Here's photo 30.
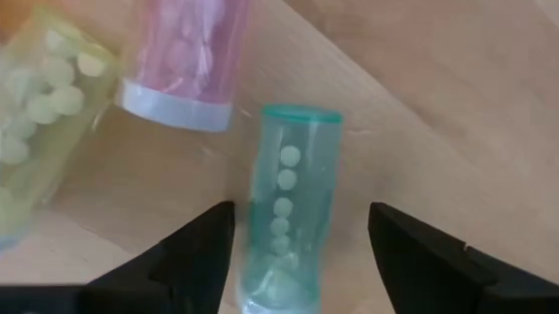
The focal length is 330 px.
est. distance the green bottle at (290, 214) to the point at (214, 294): 3.5 centimetres.
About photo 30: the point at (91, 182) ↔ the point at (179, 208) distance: 2.9 centimetres.
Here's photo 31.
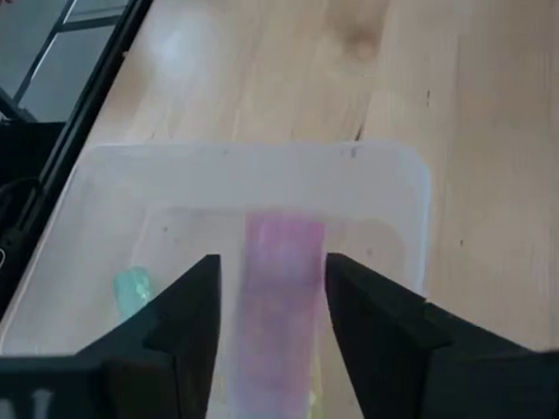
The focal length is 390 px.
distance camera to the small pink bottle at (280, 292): 21.6 centimetres.
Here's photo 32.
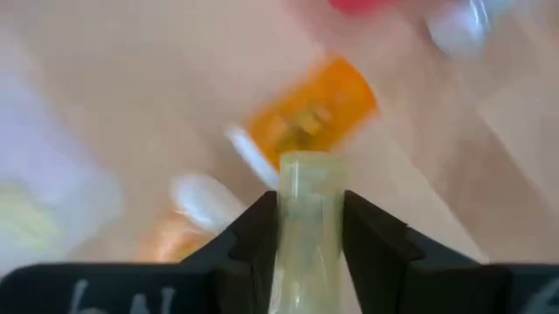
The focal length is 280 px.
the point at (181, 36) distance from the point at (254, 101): 5.9 centimetres.
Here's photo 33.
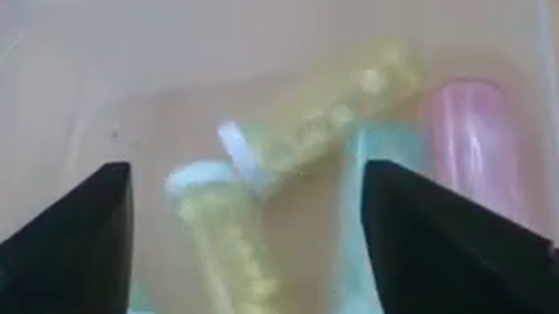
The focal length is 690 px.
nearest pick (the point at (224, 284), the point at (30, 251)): The point at (30, 251).
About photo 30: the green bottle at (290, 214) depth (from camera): 10.5 centimetres.
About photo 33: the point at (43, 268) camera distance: 7.0 centimetres.
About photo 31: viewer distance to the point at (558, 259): 18.7 centimetres.
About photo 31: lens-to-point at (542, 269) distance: 18.7 centimetres.
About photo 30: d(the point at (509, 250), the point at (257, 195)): 10.6 centimetres.
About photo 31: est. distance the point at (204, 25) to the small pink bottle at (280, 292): 25.2 centimetres.
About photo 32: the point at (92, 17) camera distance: 17.2 centimetres.
